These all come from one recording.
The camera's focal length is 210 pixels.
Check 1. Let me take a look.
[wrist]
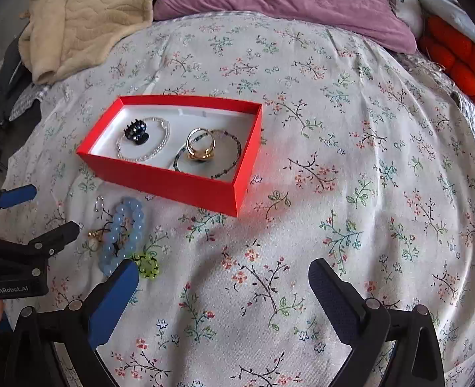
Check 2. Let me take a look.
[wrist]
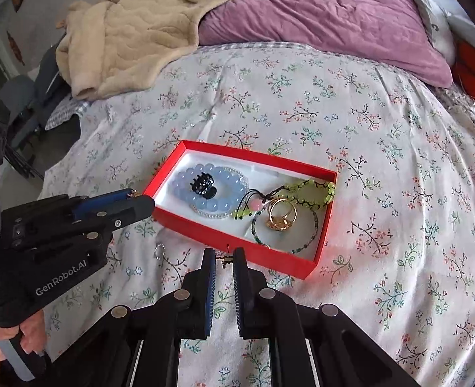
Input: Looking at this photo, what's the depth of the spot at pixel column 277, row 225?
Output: 177mm
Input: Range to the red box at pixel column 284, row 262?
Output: 160mm
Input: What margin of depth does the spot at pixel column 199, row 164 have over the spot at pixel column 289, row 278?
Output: 42mm
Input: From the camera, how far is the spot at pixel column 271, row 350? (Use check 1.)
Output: 125mm
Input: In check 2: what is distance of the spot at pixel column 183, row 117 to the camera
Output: 349mm
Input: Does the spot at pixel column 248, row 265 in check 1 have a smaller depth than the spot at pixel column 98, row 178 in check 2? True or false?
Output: true
